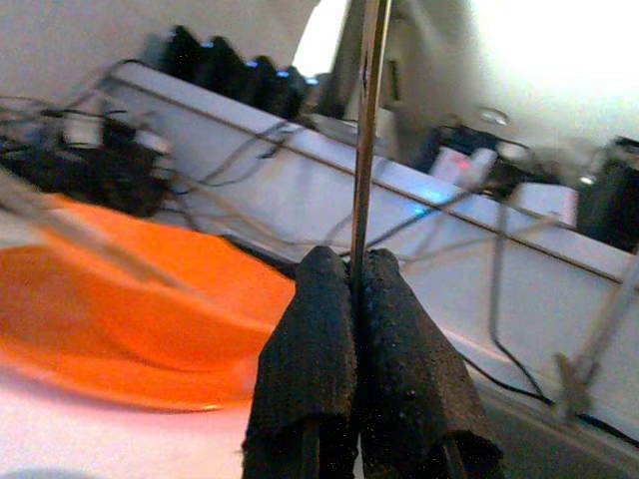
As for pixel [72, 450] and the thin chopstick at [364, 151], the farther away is pixel [72, 450].
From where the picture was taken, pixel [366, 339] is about 7.2 cm away.
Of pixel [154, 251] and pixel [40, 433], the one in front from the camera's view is pixel [40, 433].
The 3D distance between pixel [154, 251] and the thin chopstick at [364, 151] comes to 27.6 cm.
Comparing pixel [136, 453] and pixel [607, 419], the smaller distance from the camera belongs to pixel [136, 453].
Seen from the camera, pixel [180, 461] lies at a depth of 17.5 cm.
